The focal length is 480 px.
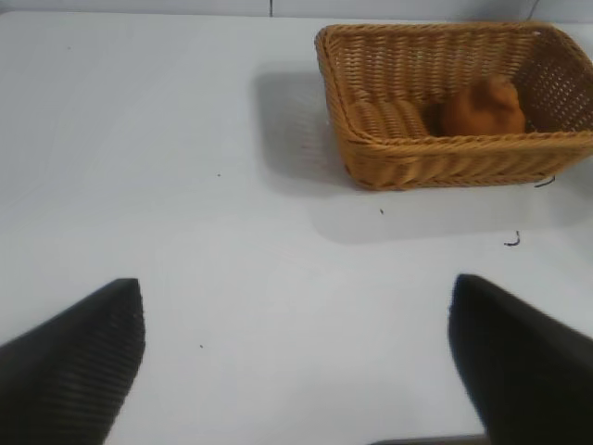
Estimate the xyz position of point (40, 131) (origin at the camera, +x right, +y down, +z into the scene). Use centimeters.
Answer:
(-27.1, -8.2, 49.9)

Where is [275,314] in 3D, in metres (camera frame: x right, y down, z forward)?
(-0.022, 0.085, 0.389)

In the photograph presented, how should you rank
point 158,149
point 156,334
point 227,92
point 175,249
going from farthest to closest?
1. point 227,92
2. point 158,149
3. point 175,249
4. point 156,334

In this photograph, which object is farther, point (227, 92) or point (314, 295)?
point (227, 92)

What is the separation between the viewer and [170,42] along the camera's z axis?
615mm

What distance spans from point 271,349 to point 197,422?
0.236 ft

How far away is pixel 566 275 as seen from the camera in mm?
434

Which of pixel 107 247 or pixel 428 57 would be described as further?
pixel 428 57

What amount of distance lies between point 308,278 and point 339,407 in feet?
0.356

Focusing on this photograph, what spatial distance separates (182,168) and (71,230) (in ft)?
0.385

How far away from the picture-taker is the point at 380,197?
1.551 feet

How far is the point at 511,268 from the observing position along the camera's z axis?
0.434m

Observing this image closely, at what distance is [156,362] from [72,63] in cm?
39.4

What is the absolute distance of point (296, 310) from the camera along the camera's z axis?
0.393 metres

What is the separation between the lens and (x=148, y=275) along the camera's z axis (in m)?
0.403

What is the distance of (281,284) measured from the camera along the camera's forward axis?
0.407 metres

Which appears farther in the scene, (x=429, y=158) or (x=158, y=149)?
(x=158, y=149)

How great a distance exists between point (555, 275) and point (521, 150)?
0.386 ft

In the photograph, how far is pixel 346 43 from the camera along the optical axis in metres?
0.506

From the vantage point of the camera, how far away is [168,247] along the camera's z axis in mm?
422

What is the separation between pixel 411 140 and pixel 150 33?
0.400 meters

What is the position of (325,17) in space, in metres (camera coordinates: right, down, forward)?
(0.033, -0.273, 0.679)

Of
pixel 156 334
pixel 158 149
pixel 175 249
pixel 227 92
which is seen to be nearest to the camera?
pixel 156 334
